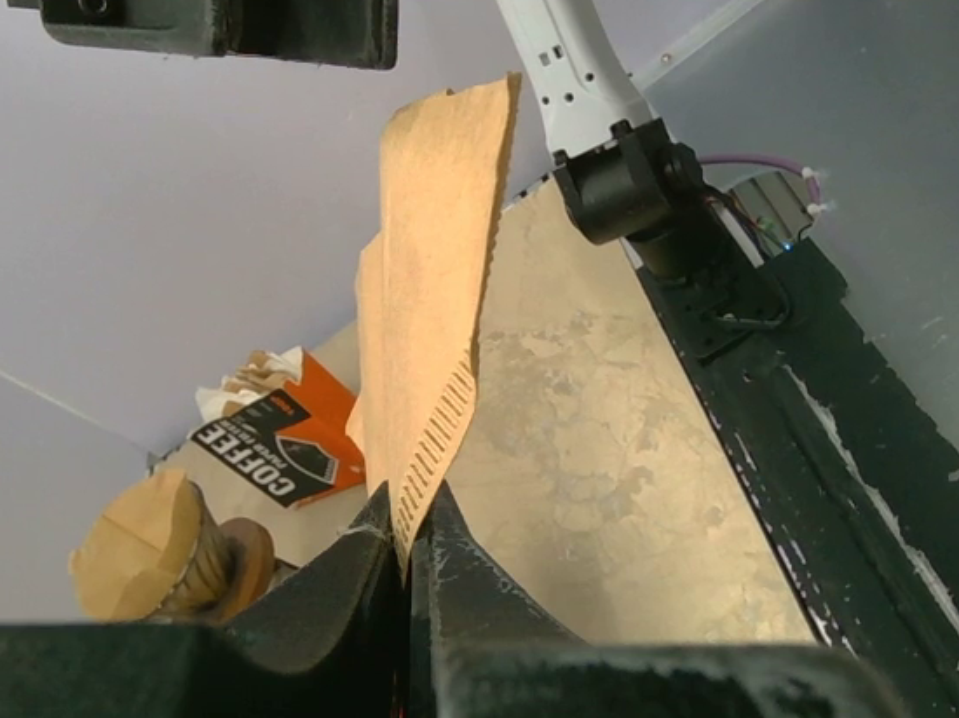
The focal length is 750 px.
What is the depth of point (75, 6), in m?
0.160
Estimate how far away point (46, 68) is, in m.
0.708
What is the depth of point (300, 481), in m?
0.744
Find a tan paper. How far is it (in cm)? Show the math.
Pixel: (447, 136)
Edges: (392, 511), (450, 95)
Size in pixels = √((450 − 392)² + (511 − 95)²) = 420 px
Actual size ≈ 6.5 cm
Distance = focal length × actual size ÷ size in pixels = 750 × 6.5 ÷ 420 = 11.6 cm
